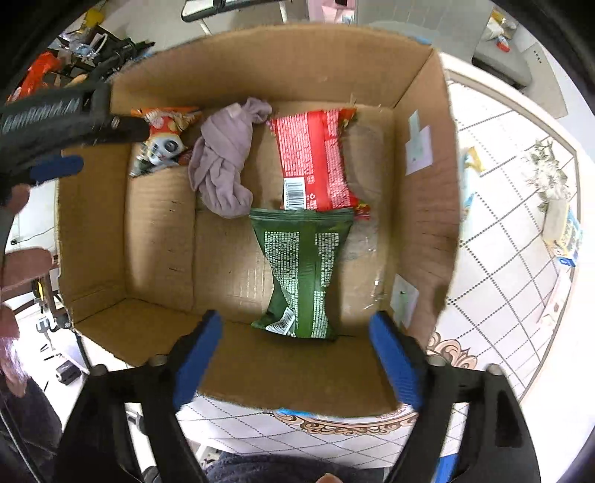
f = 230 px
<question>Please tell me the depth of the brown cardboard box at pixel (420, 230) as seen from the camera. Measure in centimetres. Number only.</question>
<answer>14.0</answer>
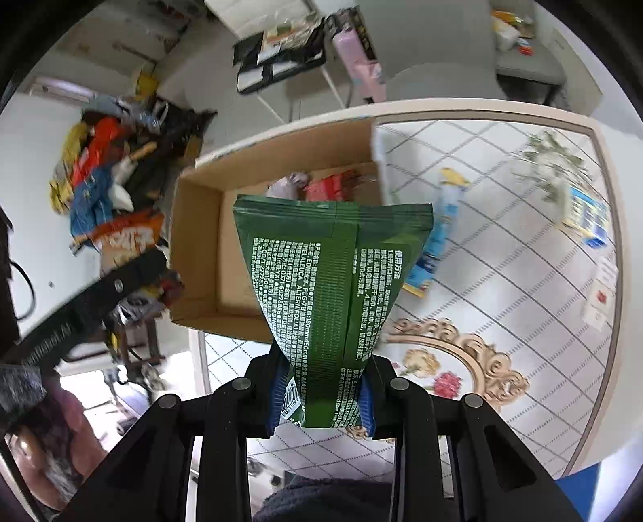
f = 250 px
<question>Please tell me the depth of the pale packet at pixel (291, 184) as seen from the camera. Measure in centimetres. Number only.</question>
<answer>35.4</answer>
